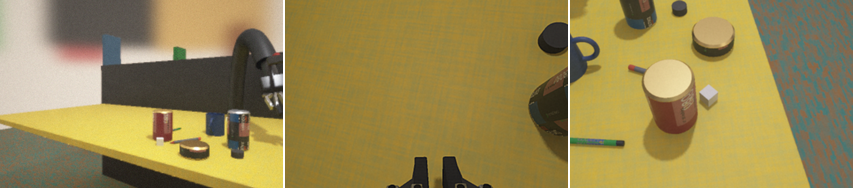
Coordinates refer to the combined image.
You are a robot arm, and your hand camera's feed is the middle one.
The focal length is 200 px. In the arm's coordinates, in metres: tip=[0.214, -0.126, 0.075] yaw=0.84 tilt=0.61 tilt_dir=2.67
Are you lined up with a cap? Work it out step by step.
Cap: at (556, 37)
Where the gripper would land if lowered straight down: (444, 158)
Gap right in the image ≈ 0.139 m
Gap up in the image ≈ 0.140 m
Image right, in the arm's axes = (cos(yaw), sin(yaw)) = (cos(0.84), sin(0.84)) = (0.667, 0.745)
Image up, in the arm's axes = (-sin(yaw), cos(yaw)) = (-0.745, 0.667)
Move = gap right × image right + gap up × image up = 0.139 × (0.667, 0.745) + 0.140 × (-0.745, 0.667) = (-0.012, 0.197) m
Goal = tip + move = (0.214, -0.126) + (-0.012, 0.197) = (0.202, 0.071) m
Distance to move = √((-0.012)² + 0.197²) = 0.197 m
Lined up (within 0.02 m)? 0.197 ≥ 0.02, so no
